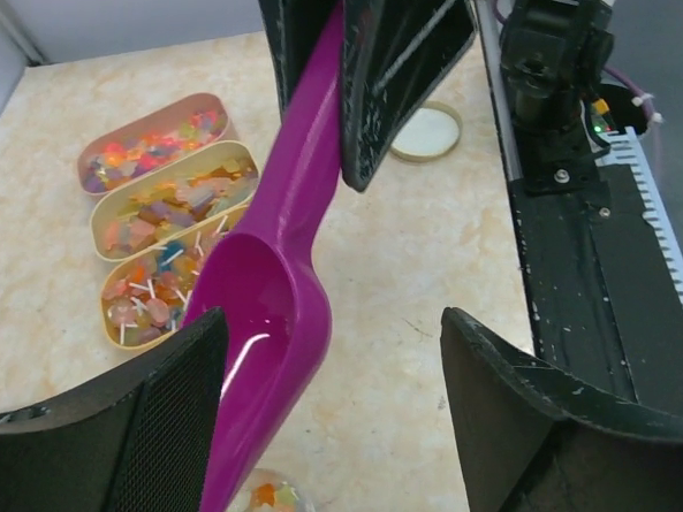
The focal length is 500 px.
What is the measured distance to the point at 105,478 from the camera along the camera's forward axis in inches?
2.63

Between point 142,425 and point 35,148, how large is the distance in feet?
2.424

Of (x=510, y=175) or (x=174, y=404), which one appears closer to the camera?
(x=174, y=404)

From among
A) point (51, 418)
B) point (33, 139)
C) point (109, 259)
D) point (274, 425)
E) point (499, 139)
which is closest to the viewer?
point (51, 418)

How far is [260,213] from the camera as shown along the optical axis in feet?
0.584

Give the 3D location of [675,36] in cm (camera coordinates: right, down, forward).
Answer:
(38.2, -25.2, 57.0)

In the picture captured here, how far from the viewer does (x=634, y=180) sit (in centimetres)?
47.6

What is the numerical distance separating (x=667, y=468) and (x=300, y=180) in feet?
0.471

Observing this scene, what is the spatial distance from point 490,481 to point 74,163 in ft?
2.255

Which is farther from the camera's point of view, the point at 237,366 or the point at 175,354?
the point at 237,366

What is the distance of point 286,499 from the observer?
1.231ft

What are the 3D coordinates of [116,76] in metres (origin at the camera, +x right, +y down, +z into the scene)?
(-0.337, -0.269, 0.736)

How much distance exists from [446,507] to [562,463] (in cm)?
33.6

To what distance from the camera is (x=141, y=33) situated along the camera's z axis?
0.810 m

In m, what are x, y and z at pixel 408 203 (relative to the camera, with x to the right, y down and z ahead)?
(0.069, -0.055, 0.519)

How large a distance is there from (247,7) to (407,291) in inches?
21.68

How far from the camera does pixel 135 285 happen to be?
1.520 ft

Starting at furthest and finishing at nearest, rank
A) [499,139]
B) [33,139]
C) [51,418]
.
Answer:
[33,139]
[499,139]
[51,418]

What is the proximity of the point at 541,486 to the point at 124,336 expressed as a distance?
17.28 inches

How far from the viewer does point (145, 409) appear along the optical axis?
0.269 ft

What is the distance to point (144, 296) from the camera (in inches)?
18.26

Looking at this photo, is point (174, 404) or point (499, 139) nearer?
point (174, 404)

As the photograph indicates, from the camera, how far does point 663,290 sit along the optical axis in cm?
41.7
